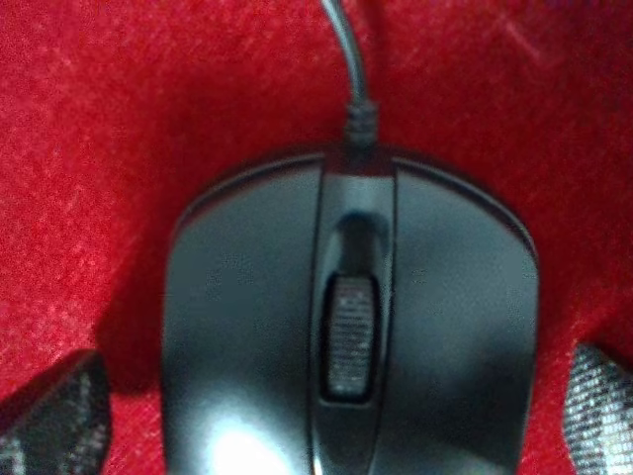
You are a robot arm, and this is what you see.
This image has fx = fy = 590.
Checking: how far is the spot at (x=273, y=146) from my camera right now?
Answer: The camera is 10.0 cm from the spot at (x=273, y=146).
From this vantage point, how far off is the spot at (x=338, y=80)?
Answer: It's about 9.5 cm away.
Compute the depth of the spot at (x=594, y=344) in camera coordinates.
Answer: Approximately 11.1 cm.
I want to know how far the spot at (x=596, y=349) is from the camera.
Answer: 10.8 cm.
What's the camera depth reading for the spot at (x=508, y=444)?
Answer: Somewhere near 9.3 cm.
